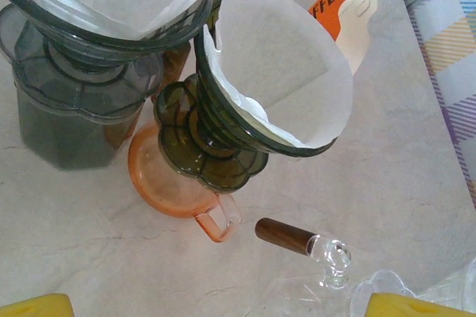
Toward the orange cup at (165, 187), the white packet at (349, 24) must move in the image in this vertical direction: down.
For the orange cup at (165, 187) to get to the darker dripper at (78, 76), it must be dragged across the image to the left.
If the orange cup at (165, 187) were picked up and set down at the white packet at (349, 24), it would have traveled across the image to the right.
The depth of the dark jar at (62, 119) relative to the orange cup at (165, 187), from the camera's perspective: closer.
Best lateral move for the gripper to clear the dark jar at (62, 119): right.
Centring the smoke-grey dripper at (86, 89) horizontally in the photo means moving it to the right.
